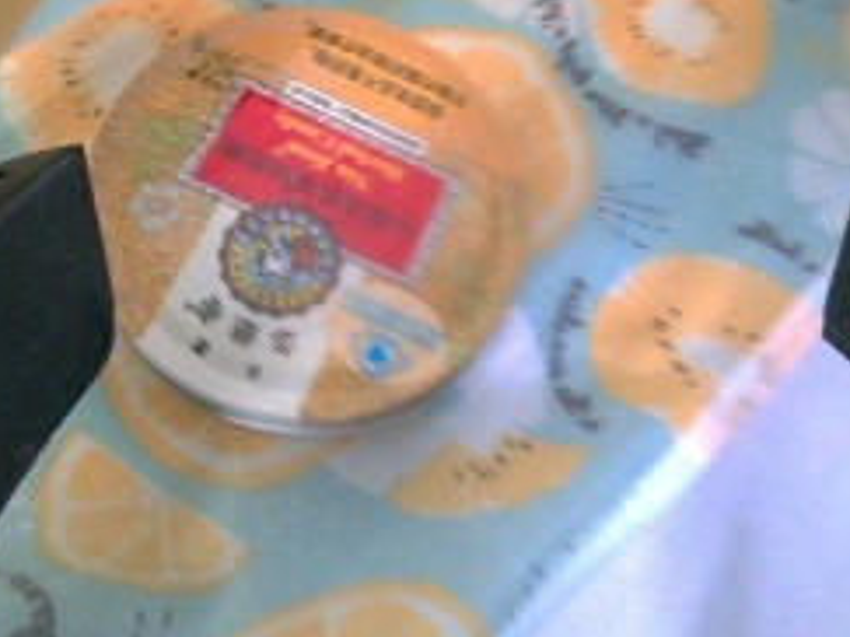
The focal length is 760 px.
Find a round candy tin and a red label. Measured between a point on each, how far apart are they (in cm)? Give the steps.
Round candy tin: at (309, 197), depth ≈ 11.9 cm
Red label: at (285, 159), depth ≈ 12.1 cm
Offset across the image ≈ 0.7 cm
Depth offset = 12.1 - 11.9 = 0.2 cm
Straight-line distance = √(offset across the image² + depth offset²) = √(0.7² + 0.2²) = 0.7 cm
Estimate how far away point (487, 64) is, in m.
0.159
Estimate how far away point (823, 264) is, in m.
0.159
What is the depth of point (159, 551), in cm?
11.5
